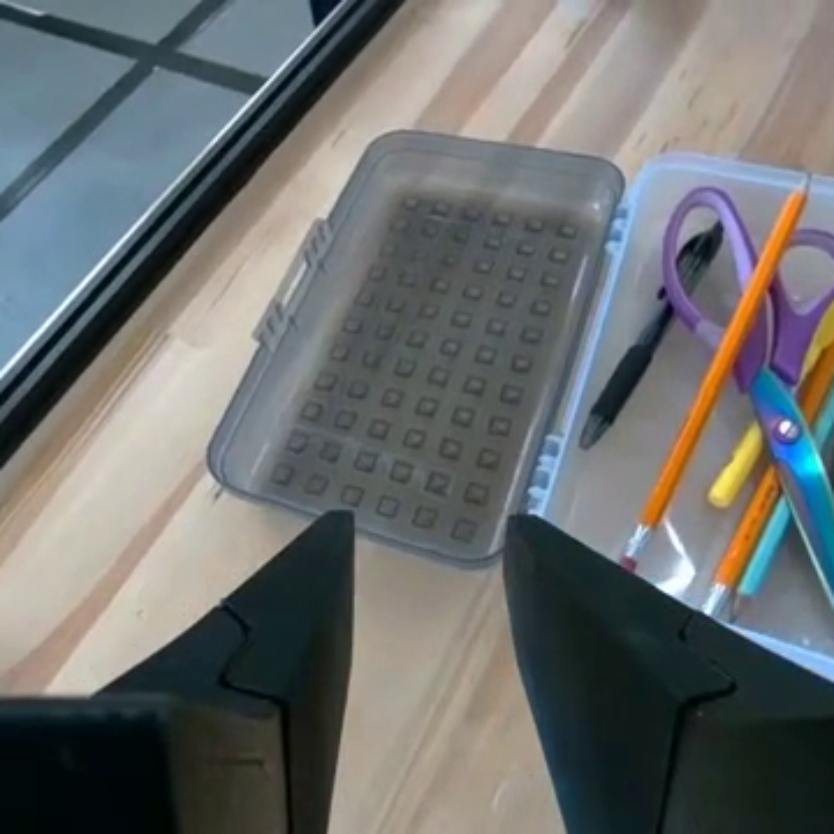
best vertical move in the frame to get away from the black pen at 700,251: down
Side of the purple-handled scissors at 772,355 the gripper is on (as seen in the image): left
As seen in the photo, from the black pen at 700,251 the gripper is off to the left.
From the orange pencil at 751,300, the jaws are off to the left as seen in the photo.
